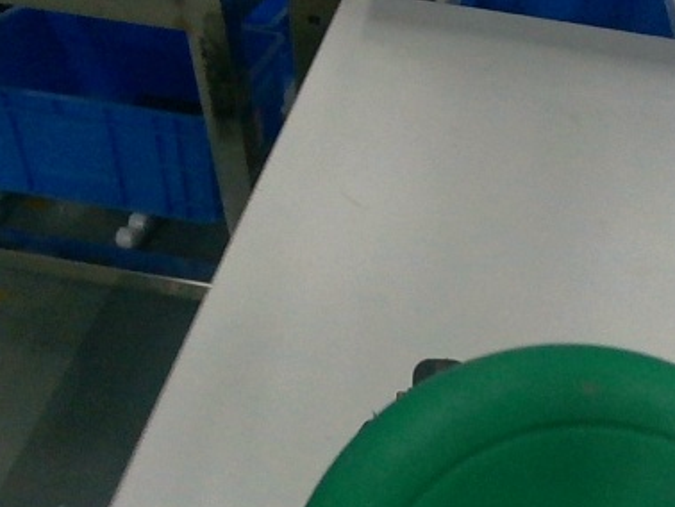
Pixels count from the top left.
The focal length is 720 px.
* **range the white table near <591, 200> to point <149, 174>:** 78 centimeters
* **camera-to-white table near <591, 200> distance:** 40 centimeters
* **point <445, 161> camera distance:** 42 centimeters
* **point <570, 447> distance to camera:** 7 centimeters
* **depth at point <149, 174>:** 106 centimeters
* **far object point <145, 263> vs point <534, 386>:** Point <145, 263>
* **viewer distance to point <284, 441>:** 30 centimeters
